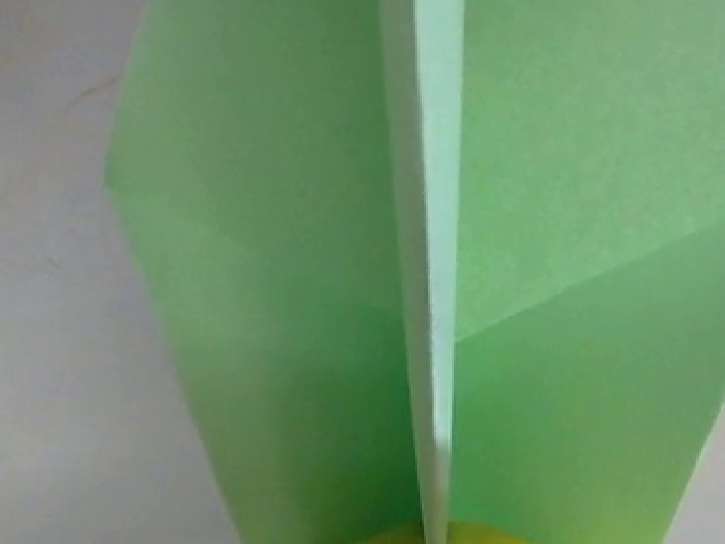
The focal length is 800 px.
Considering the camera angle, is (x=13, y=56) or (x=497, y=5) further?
(x=13, y=56)

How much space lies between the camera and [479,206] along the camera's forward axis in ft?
0.262

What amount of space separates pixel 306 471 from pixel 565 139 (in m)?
0.048

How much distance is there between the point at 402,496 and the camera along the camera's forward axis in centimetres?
9.0

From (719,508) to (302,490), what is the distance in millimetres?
74

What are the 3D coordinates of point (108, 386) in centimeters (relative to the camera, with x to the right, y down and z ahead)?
(-3.6, 1.6, 11.7)

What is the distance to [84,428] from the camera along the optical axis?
0.118 meters

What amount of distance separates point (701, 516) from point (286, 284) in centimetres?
8.8

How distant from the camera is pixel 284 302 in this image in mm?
82

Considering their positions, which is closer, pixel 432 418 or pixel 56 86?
pixel 432 418

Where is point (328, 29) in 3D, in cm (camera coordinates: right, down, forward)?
(-0.3, -2.4, 8.1)

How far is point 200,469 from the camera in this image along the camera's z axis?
0.120m

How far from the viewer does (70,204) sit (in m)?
0.113

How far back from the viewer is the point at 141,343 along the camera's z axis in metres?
0.117

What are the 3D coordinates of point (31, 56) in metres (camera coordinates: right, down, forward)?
(-0.044, -0.029, 0.109)

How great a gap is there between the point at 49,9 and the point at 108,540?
7.5 centimetres

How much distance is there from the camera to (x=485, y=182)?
0.263ft

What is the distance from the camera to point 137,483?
0.393 feet

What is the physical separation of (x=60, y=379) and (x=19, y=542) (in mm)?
25
